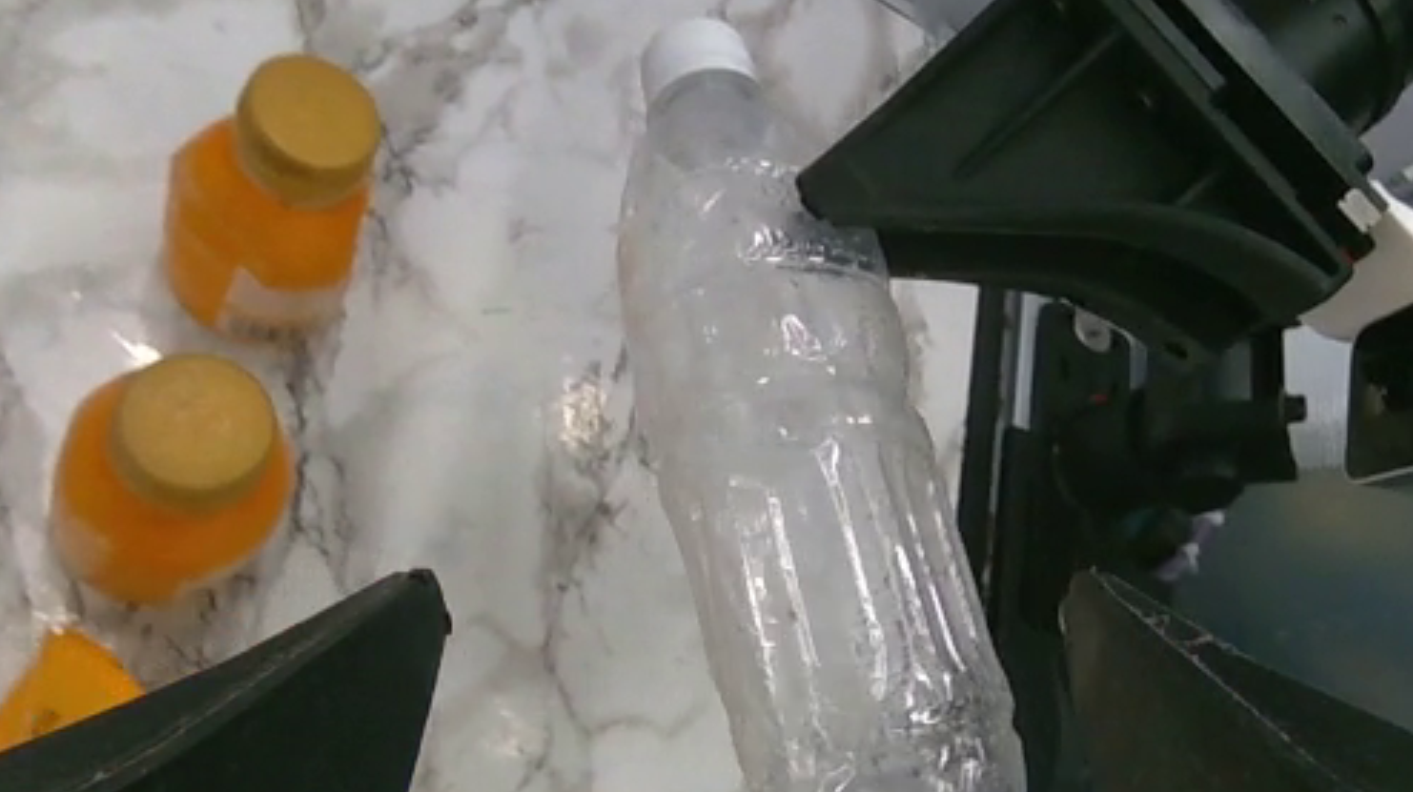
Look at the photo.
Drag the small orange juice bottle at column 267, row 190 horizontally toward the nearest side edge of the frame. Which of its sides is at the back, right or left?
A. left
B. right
B
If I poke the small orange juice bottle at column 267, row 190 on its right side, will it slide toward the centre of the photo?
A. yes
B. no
B
